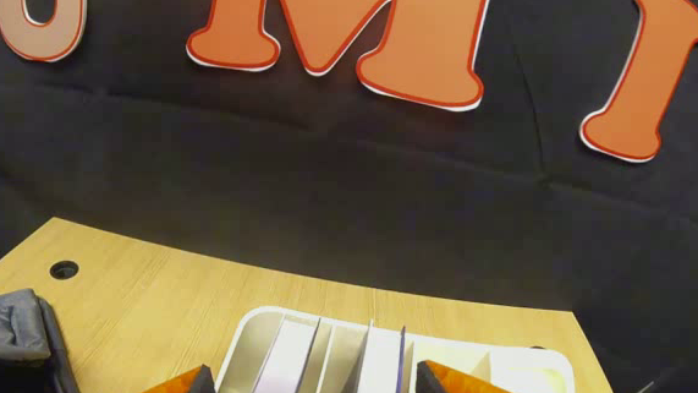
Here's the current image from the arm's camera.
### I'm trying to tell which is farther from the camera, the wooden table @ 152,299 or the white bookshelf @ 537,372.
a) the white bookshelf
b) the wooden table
b)

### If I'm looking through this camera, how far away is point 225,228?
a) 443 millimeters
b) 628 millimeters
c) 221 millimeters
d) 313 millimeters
b)

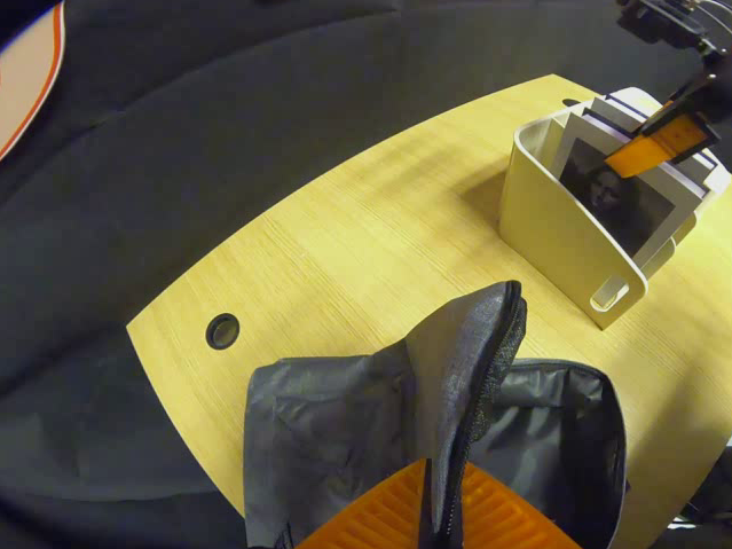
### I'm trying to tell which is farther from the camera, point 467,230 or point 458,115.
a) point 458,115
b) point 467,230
a)

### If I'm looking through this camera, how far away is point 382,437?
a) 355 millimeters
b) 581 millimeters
a)

